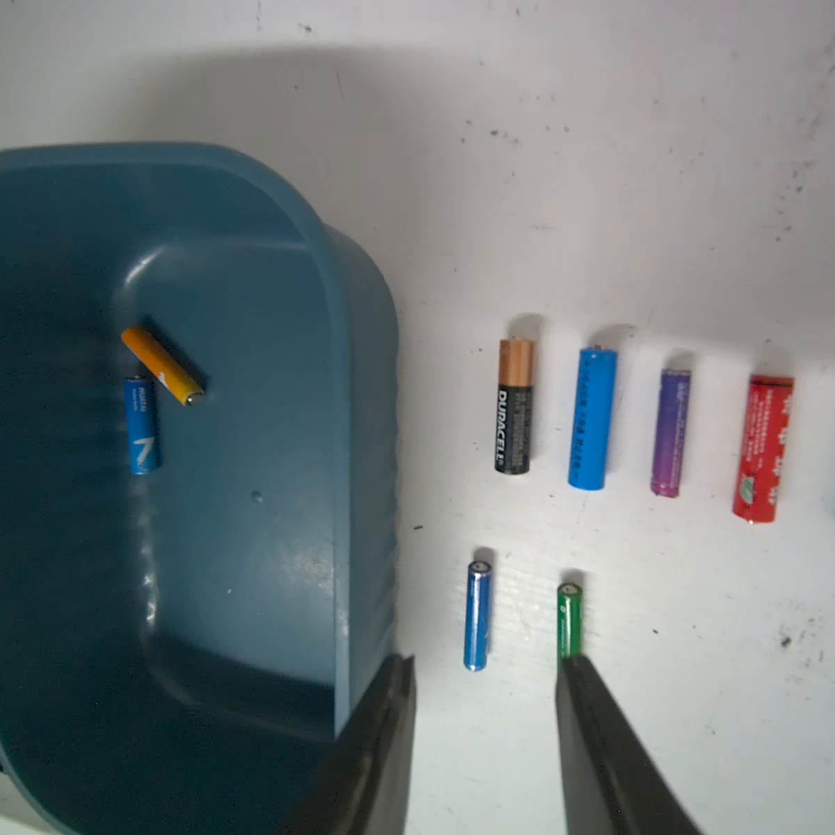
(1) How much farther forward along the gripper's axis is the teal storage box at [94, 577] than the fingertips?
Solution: Roughly 105 mm.
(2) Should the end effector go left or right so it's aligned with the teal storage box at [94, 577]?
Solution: Left!
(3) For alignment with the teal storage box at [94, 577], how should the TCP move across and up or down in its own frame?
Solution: Left 184 mm; down 78 mm.
